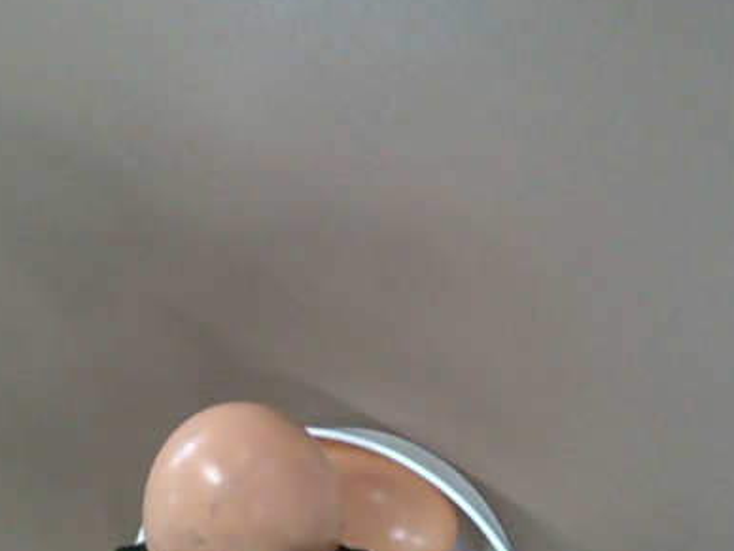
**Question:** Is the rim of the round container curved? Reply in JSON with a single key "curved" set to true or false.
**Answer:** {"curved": true}

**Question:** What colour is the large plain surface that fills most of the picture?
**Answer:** Greyish brown

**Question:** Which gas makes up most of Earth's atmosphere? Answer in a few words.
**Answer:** Nitrogen

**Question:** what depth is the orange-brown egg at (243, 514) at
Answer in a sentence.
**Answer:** The camera sees the orange-brown egg at (243, 514) at a depth of 14 centimetres.

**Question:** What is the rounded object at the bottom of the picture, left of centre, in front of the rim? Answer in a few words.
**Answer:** A brown egg

